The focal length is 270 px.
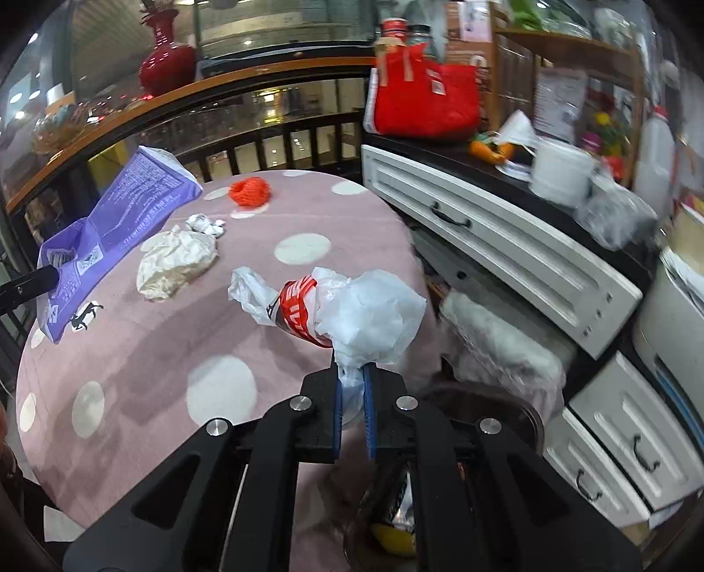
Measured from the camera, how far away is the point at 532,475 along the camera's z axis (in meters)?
0.04

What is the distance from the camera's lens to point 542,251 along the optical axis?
35.7 cm

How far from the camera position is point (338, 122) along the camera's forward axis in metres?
1.21

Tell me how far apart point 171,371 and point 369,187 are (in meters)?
0.74

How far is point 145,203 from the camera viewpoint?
135mm

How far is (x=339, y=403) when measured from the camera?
8.1 centimetres

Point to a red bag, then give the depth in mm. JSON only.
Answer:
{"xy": [424, 98], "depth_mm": 496}

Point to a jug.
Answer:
(656,153)

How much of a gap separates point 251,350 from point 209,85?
647mm

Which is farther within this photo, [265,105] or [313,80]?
[265,105]

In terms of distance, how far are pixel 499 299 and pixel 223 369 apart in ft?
1.91

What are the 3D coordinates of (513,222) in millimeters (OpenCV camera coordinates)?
(268, -105, 388)

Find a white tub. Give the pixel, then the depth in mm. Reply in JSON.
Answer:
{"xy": [560, 174], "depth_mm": 299}

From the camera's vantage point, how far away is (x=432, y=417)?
2.73 inches

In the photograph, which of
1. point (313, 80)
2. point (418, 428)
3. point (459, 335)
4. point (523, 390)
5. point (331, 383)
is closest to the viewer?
point (418, 428)

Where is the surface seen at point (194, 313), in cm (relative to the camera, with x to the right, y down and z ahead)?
(-17.0, 3.0, 25.4)

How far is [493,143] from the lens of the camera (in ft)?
1.51

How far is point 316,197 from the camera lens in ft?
1.48

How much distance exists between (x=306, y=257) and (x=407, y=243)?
0.12m

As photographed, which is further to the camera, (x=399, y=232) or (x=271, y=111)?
(x=271, y=111)
